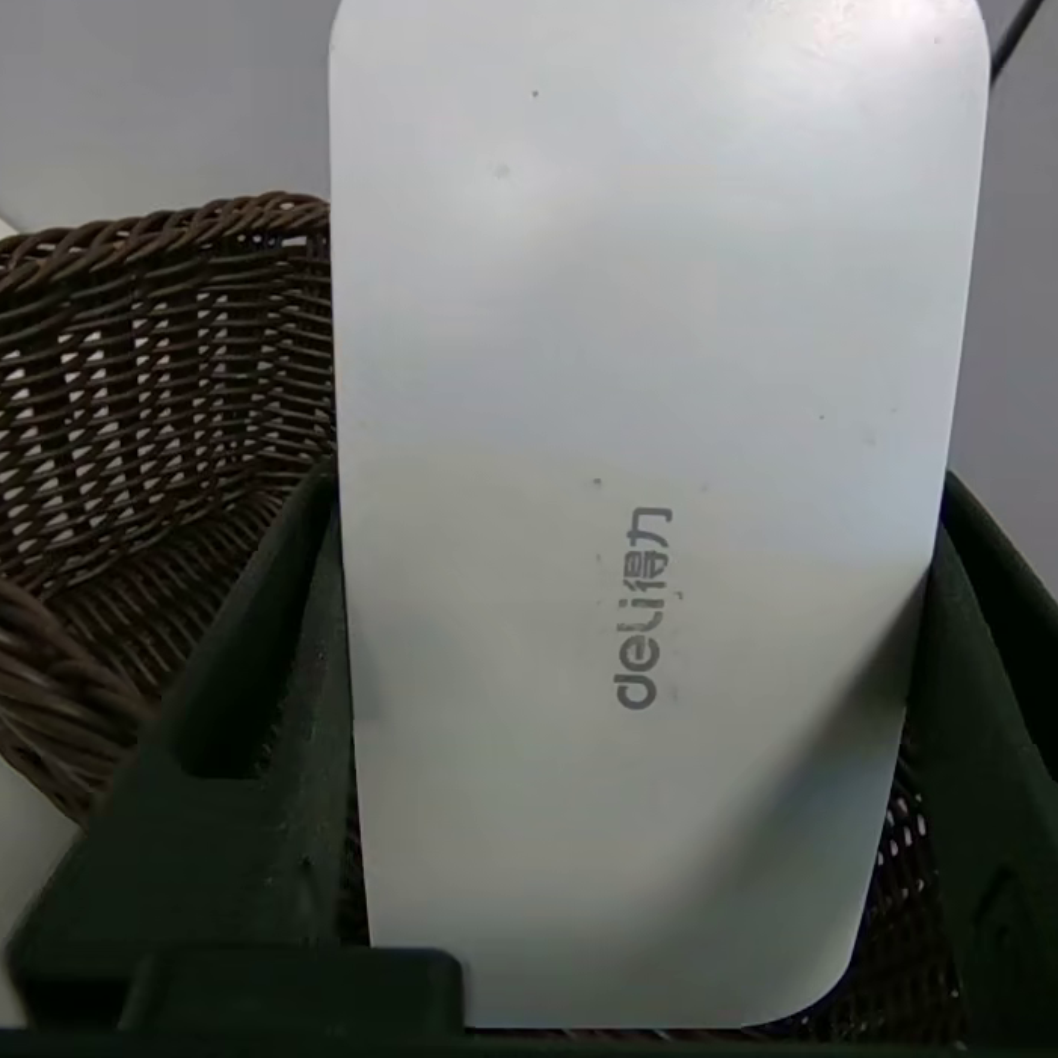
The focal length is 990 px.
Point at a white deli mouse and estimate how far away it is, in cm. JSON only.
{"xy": [654, 154], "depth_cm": 9.9}
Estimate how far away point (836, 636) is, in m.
0.114
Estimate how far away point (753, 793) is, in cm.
11.9
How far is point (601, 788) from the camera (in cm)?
11.8
